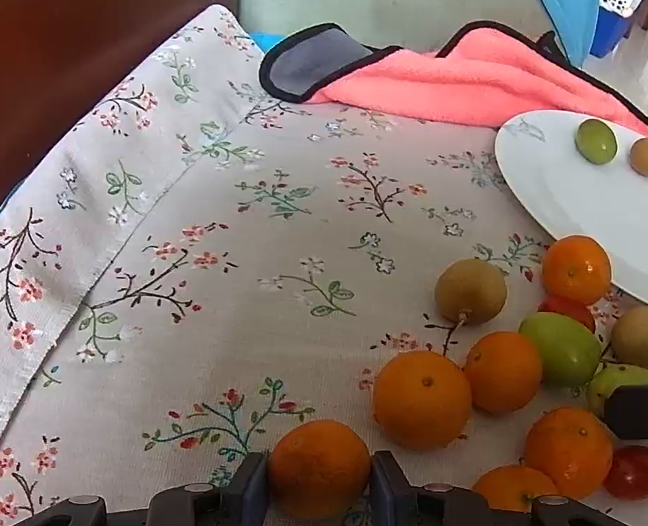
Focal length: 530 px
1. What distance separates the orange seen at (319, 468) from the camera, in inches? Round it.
Its depth is about 5 inches.
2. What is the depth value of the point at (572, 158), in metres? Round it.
0.32 metres or so.
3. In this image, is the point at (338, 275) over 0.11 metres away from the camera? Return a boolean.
true
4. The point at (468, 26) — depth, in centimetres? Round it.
Approximately 38 centimetres.
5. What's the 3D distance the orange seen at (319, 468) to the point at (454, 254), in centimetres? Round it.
It comes to 14 centimetres.
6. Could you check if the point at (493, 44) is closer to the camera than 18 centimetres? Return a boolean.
false
